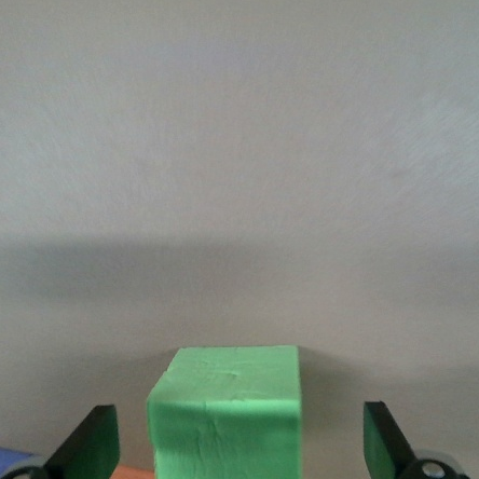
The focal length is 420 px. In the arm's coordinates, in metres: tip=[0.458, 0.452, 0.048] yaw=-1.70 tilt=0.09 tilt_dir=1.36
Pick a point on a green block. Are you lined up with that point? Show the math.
Green block: pixel (222, 405)
Spot straight below the gripper: (242, 408)
Gap right in the image: about -0.004 m
Gap up in the image: about 0.010 m
Image right, in the arm's axes = (cos(yaw), sin(yaw)) = (cos(-1.70), sin(-1.70)) = (-0.129, -0.992)
Image up, in the arm's axes = (-sin(yaw), cos(yaw)) = (0.992, -0.129)
Move = gap right * image right + gap up * image up = -0.004 * (-0.129, -0.992) + 0.010 * (0.992, -0.129) = (0.010, 0.003) m
Target = tip + move = (0.458, 0.452) + (0.010, 0.003) = (0.468, 0.455) m
Distance to move = sqrt(0.010^2 + 0.003^2) = 0.010 m
Lined up (within 0.02 m)? 0.010 < 0.02, so yes
